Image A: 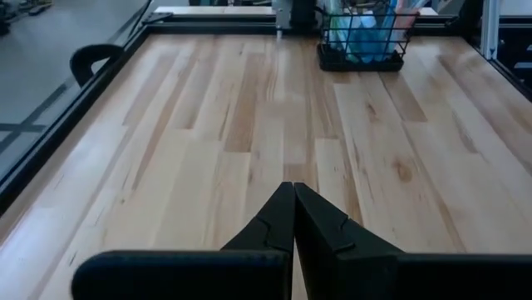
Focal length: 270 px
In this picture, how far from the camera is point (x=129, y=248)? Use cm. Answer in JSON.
{"answer_cm": 27.4}
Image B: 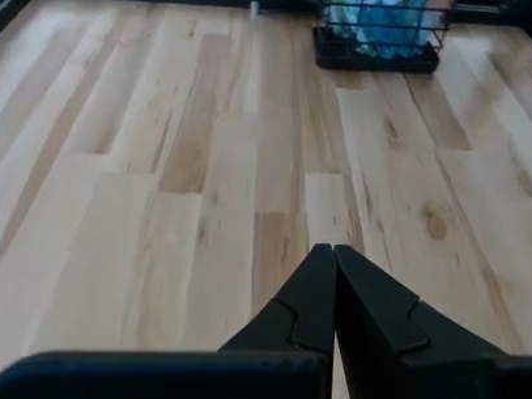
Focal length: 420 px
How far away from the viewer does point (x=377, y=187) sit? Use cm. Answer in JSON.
{"answer_cm": 37.7}
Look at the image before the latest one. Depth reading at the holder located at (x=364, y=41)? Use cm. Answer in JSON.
{"answer_cm": 47.8}
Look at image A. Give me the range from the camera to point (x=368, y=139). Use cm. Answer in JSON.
{"answer_cm": 38.2}
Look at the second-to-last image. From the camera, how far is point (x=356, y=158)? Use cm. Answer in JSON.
{"answer_cm": 35.8}
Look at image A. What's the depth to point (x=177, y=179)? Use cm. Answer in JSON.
{"answer_cm": 33.8}
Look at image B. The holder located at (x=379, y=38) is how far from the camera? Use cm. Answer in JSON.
{"answer_cm": 49.7}
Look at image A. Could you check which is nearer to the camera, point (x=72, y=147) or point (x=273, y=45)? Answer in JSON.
{"answer": "point (x=72, y=147)"}
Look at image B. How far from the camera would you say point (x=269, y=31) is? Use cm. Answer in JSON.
{"answer_cm": 57.3}
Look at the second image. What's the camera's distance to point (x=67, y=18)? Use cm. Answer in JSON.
{"answer_cm": 56.6}
